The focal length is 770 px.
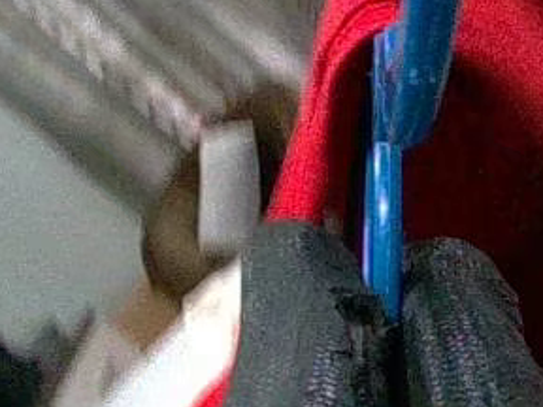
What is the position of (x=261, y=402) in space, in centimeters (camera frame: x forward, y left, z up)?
(6.4, 0.1, -1.7)

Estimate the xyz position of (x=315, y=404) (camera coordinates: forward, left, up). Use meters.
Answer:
(0.062, -0.004, -0.016)

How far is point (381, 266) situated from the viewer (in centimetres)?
8.4

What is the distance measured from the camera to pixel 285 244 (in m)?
0.084

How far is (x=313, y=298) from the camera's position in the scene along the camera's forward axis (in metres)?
0.073

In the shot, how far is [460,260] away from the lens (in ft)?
0.275

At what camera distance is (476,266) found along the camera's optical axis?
83 millimetres

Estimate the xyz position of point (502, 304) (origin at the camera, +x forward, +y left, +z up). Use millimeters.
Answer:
(78, -24, -11)

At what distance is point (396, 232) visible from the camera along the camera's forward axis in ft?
0.286

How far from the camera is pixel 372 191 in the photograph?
91mm

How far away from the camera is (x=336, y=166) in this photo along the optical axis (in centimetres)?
10.3

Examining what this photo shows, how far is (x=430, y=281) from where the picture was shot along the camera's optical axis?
8.0 cm
